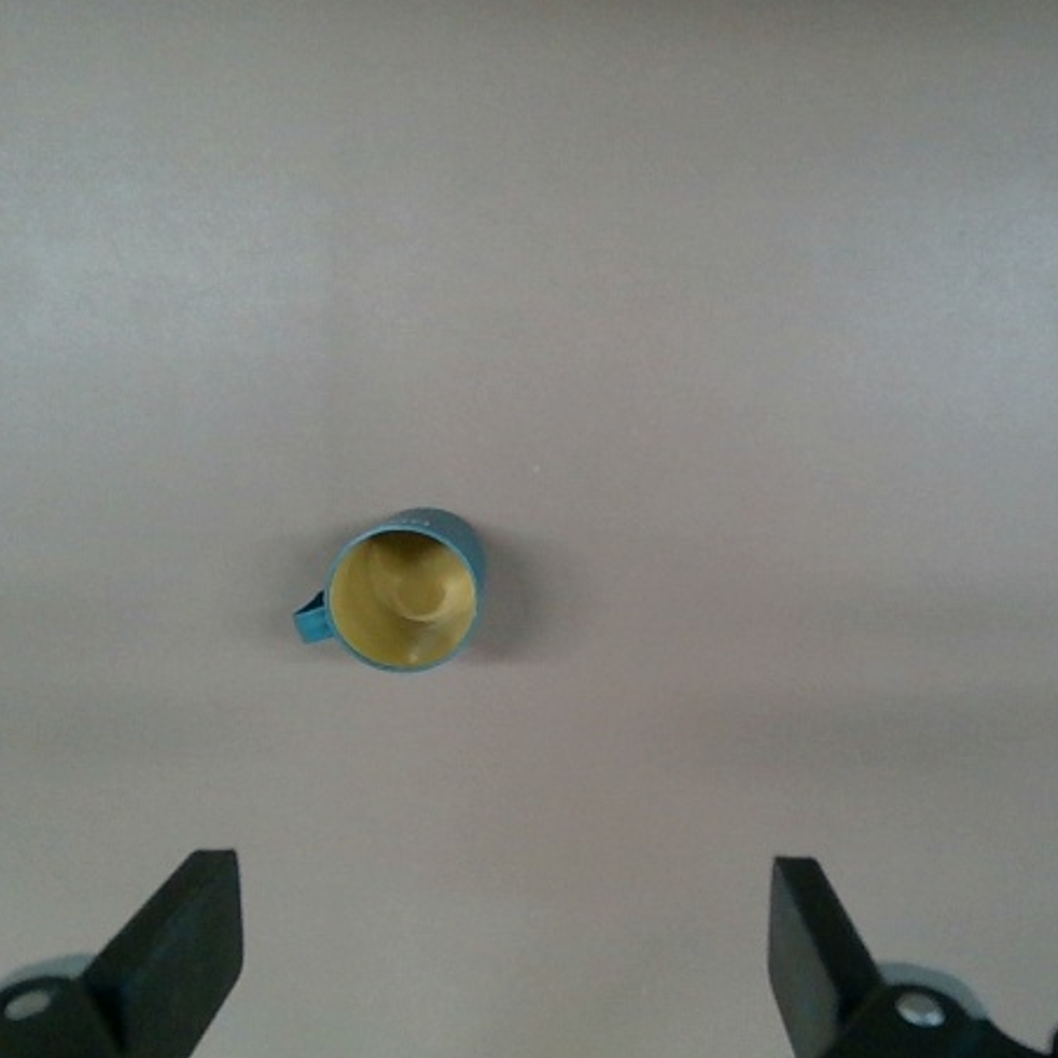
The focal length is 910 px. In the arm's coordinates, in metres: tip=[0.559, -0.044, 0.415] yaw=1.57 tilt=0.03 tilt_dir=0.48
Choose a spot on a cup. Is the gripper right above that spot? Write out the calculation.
Cup: at (398, 601)
Where the gripper would land: (540, 548)
Gap right in the image ≈ -0.091 m
Gap up in the image ≈ -0.033 m
Image right, in the arm's axes = (cos(yaw), sin(yaw)) = (cos(1.57), sin(1.57)) = (0.001, 1.000)
Image up, in the arm's axes = (-sin(yaw), cos(yaw)) = (-1.000, 0.001)
Move = gap right × image right + gap up × image up = -0.091 × (0.001, 1.000) + (-0.033) × (-1.000, 0.001) = (0.033, -0.091) m
Goal = tip + move = (0.559, -0.044) + (0.033, -0.091) = (0.592, -0.135) m
Length of the move = √(0.033² + (-0.091)²) = 0.097 m
Lined up (within 0.02 m)? 0.097 ≥ 0.02, so no
